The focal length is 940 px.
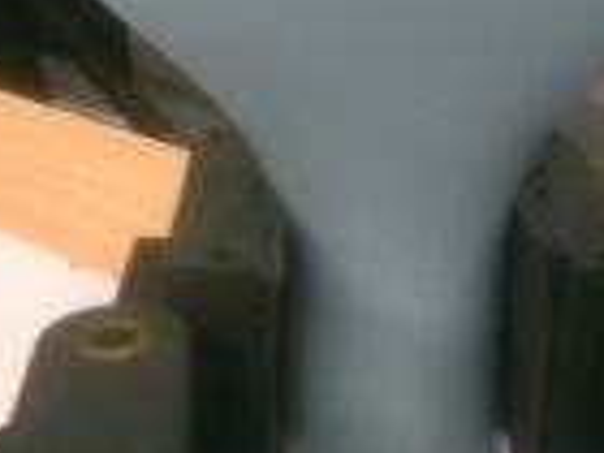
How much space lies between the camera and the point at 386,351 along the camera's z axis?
88 millimetres

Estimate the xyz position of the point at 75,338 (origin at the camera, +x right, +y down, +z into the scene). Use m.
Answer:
(-0.017, 0.008, 0.073)

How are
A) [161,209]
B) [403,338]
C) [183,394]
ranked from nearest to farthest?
[183,394]
[403,338]
[161,209]

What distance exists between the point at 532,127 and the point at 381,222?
0.052 ft

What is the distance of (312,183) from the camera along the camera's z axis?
0.279 feet

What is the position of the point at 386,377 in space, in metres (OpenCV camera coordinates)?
(0.008, 0.014, 0.088)

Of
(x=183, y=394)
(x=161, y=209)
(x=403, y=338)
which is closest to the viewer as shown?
(x=183, y=394)

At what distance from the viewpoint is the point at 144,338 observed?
7.3cm

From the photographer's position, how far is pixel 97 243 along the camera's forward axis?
1.289 feet

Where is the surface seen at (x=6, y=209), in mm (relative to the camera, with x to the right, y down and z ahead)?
(-131, -8, 417)

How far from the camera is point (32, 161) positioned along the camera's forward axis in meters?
0.445

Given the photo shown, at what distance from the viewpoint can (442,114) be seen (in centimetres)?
7.9

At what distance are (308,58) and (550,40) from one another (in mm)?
20

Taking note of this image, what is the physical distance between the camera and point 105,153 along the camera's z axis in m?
0.450

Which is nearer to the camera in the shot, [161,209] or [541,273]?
[541,273]

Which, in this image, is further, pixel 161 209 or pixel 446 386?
pixel 161 209

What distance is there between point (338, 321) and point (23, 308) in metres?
0.277

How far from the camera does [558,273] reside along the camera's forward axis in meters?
0.077

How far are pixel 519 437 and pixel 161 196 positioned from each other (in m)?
0.342

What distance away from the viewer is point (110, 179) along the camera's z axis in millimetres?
432

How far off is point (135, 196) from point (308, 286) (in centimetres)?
34.0
